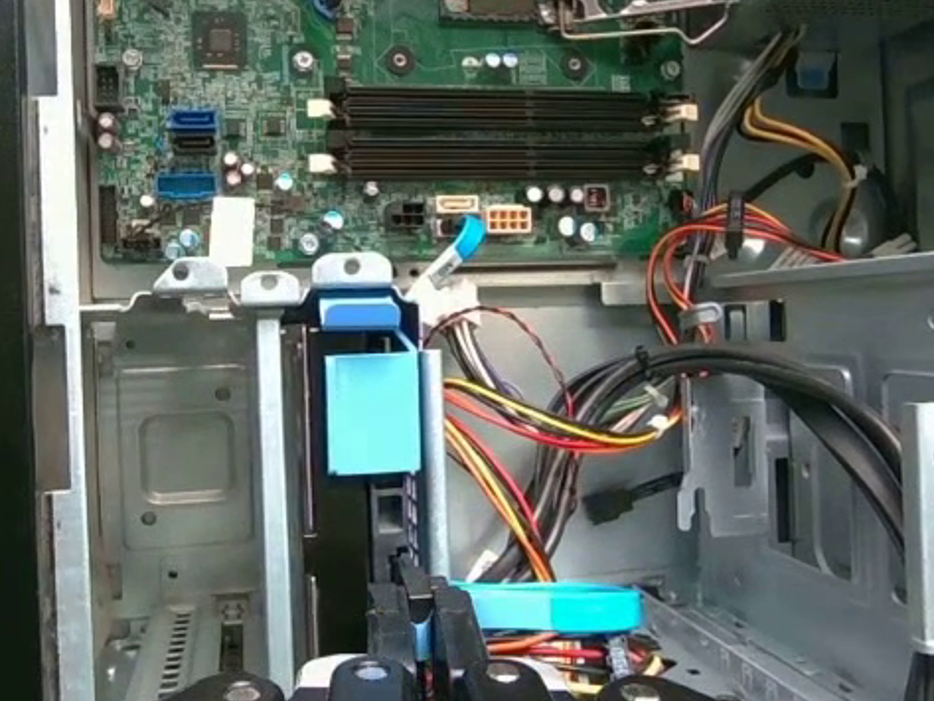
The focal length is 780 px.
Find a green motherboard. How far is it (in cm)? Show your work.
Position in the image: (245, 14)
Opposite edges: (93, 49), (680, 49)
Size in the image = 680 - 93 = 587 px
Real size ≈ 23.9 cm
Depth = focal length · real size / size in the image = 780 · 23.9 / 587 = 31.8 cm
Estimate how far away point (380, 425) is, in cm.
16.9
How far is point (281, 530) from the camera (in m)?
0.17
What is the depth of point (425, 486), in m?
0.18
